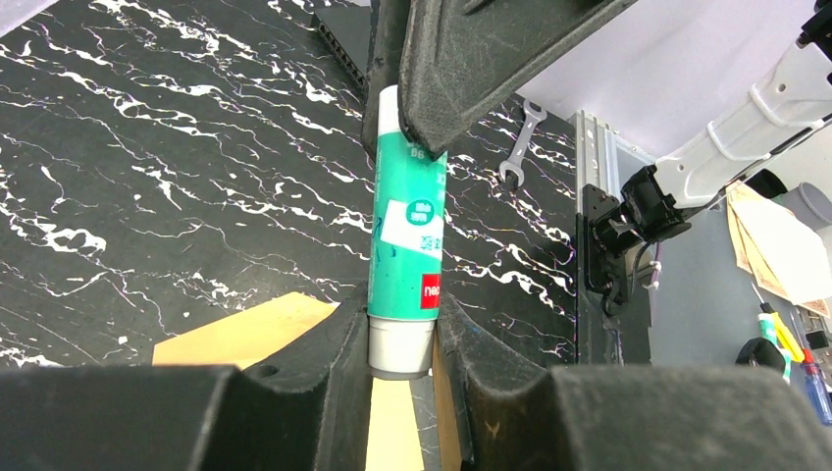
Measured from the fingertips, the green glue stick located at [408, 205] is 0.046 m away.
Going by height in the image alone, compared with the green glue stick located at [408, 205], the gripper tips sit lower.
